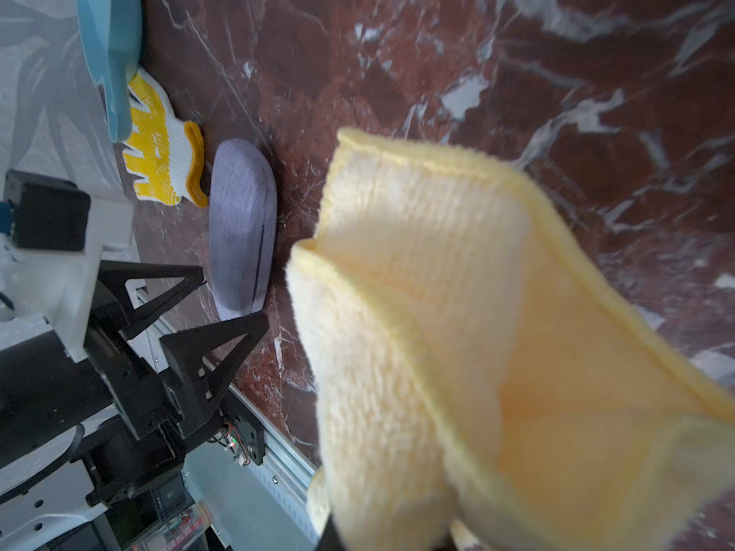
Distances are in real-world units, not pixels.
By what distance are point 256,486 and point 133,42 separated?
1.731 feet

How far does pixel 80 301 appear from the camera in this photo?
185 mm

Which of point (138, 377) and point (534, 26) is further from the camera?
point (138, 377)

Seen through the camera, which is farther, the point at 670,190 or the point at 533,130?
the point at 533,130

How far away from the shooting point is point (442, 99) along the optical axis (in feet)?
0.48

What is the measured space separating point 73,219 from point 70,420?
0.11m

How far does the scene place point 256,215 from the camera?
23.1 cm

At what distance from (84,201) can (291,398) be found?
23.6 centimetres

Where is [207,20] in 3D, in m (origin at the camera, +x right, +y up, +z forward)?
(-0.124, 0.186, 0.252)

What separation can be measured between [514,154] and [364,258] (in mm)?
111

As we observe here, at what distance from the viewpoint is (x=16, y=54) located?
43.8 cm

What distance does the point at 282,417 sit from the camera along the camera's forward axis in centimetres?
36.0

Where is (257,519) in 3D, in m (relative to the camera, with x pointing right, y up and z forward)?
(-0.173, -0.363, 0.508)

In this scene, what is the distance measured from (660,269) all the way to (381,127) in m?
0.14

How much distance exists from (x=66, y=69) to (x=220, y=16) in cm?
40.7

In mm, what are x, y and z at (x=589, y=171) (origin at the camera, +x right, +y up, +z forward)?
(87, 38, 118)

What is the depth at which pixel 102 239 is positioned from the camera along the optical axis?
181 mm

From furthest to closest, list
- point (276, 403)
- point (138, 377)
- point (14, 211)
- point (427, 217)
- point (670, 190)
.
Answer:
1. point (276, 403)
2. point (138, 377)
3. point (14, 211)
4. point (670, 190)
5. point (427, 217)

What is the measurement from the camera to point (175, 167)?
13.09 inches

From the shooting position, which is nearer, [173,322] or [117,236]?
[117,236]

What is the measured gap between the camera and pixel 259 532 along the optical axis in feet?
1.71

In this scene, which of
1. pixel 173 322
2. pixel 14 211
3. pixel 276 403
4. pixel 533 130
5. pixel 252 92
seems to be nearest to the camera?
pixel 533 130

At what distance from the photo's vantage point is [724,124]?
0.09 metres
